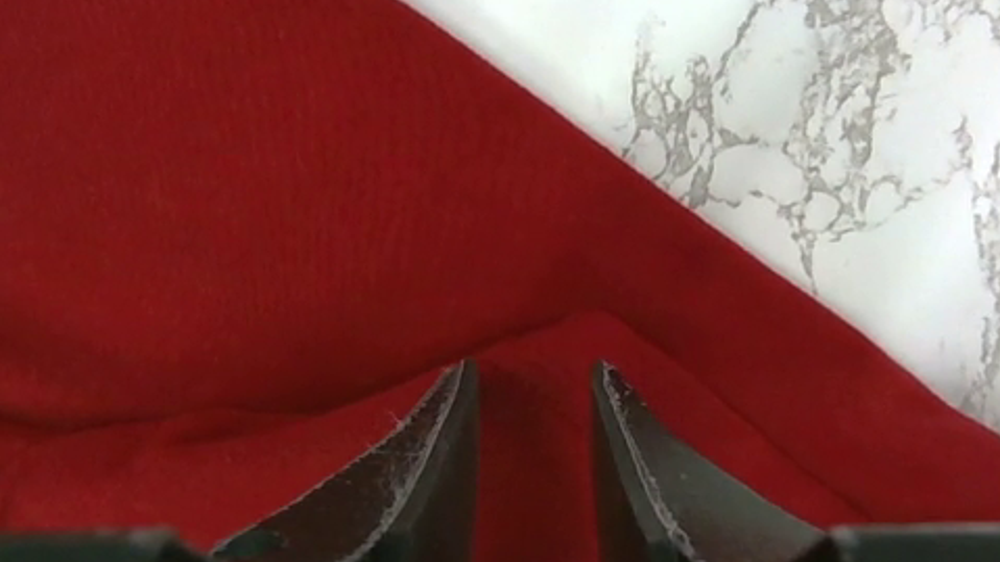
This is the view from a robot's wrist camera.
How far away from the viewer does the crimson cloth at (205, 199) sit?
It's about 153 mm away.
can u tell if the crimson cloth is left or right of gripper
I'm going with left.
